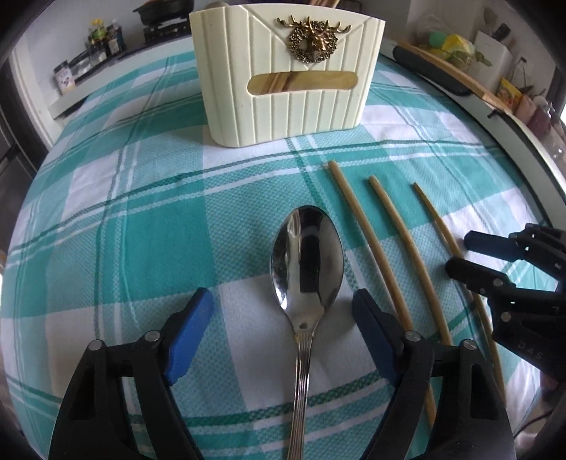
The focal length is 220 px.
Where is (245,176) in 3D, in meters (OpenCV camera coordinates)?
(-0.027, -0.045, 0.163)

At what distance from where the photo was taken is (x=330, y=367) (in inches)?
3.89

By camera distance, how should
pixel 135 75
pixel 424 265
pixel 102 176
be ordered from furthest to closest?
pixel 135 75 → pixel 102 176 → pixel 424 265

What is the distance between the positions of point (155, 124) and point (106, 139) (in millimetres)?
83

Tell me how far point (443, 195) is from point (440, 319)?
119 mm

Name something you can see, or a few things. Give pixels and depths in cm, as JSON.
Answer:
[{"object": "steel spoon", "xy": [306, 258], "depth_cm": 11.0}, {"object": "cream holder", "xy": [290, 88], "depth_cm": 14.4}, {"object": "teal checked cloth", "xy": [141, 212], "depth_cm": 14.6}]

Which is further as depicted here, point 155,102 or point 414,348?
point 155,102

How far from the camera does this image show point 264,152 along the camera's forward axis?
17.8 cm

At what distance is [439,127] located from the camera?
233mm

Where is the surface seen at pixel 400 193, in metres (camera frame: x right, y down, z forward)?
(0.099, -0.034, 0.160)

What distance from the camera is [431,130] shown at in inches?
8.85

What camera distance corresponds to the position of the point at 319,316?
10.5 cm

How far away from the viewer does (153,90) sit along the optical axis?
0.27m

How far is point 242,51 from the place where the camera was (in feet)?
0.35

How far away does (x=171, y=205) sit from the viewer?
149mm

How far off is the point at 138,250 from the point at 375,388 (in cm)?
17.4

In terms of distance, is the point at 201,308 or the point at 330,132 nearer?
the point at 201,308

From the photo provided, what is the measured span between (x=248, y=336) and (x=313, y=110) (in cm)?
18.1
